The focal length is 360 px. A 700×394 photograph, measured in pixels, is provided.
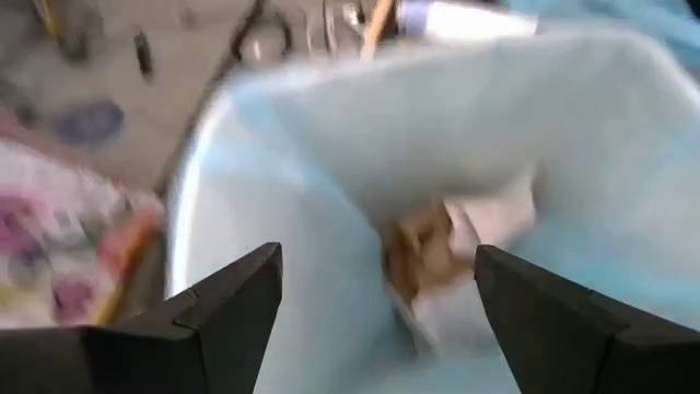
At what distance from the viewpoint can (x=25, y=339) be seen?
3.4cm

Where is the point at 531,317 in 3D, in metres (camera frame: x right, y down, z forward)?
(0.040, 0.027, 0.080)

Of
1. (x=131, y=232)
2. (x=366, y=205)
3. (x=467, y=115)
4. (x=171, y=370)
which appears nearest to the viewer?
(x=171, y=370)

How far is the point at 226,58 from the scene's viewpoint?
1.711 metres

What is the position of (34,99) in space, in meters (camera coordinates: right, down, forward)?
(-1.645, -0.525, 1.812)

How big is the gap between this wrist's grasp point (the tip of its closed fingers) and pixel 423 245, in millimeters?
164

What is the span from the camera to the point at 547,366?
0.075 meters

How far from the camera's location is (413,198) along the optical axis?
0.888ft

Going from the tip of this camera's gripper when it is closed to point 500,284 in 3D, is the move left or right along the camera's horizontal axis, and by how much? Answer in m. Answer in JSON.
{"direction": "right", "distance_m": 0.028}

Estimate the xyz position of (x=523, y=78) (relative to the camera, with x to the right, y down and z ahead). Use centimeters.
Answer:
(8.9, -6.4, 18.4)

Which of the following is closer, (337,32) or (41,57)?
(337,32)

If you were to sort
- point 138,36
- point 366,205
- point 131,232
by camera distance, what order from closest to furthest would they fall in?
point 366,205 → point 131,232 → point 138,36

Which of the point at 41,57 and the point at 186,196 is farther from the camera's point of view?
the point at 41,57

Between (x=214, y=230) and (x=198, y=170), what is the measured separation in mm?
29

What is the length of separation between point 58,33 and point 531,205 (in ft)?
8.711

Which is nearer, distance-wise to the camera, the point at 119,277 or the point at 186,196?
the point at 186,196

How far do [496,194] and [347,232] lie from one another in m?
0.119

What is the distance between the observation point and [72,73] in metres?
1.841

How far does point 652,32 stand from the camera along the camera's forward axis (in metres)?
0.422

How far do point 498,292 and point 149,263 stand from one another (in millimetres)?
1405

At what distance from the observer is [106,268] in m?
1.097

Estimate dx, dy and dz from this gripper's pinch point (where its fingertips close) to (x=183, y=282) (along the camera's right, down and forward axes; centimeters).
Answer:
(-8.0, 1.5, 3.6)

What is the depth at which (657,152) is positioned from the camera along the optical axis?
15.6 cm

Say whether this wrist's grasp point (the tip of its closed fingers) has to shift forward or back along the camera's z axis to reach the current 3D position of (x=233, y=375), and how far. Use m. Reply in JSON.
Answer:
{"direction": "back", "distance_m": 0.039}

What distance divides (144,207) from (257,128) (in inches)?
45.92

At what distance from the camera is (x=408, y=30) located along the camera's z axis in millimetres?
505

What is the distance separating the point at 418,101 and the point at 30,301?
1156 millimetres
